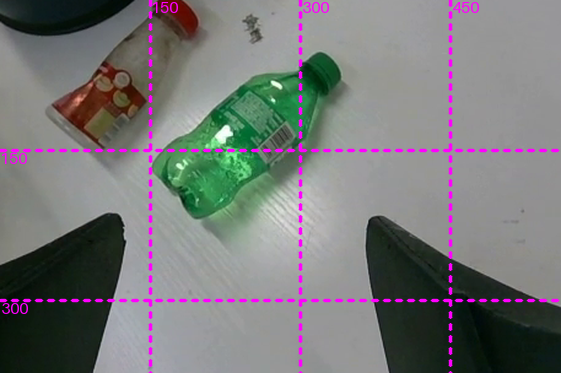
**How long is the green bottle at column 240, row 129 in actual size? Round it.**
about 15 cm

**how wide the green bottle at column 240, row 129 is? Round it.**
about 6 cm

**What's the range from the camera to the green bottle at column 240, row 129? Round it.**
about 34 cm

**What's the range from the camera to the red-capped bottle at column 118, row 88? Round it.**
about 38 cm

